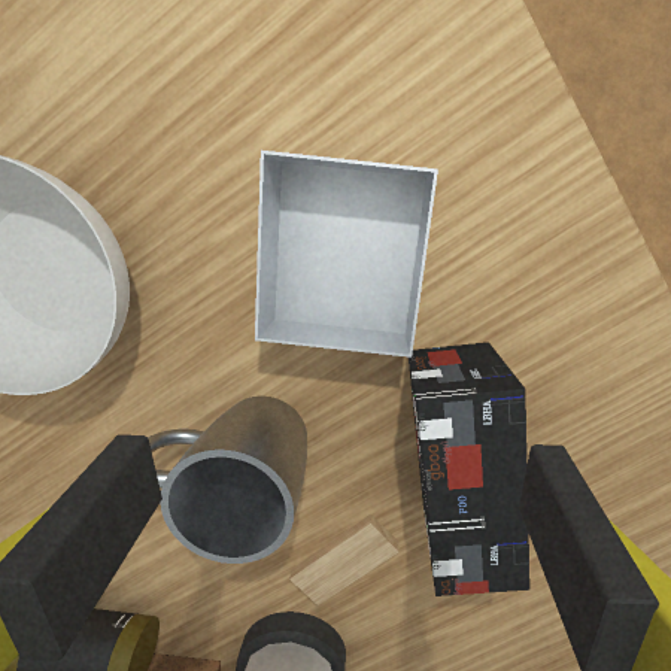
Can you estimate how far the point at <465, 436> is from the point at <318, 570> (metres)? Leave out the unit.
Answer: 0.19
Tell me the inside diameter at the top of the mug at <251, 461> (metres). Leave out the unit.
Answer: 0.07
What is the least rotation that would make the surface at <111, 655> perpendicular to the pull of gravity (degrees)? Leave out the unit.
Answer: 48
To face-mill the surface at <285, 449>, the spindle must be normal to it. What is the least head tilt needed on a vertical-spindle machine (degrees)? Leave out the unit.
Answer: 88
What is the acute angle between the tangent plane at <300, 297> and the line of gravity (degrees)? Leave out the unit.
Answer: 90
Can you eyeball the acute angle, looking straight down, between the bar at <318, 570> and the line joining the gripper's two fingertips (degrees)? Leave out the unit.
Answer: 41
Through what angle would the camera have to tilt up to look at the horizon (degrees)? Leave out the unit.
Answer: 72
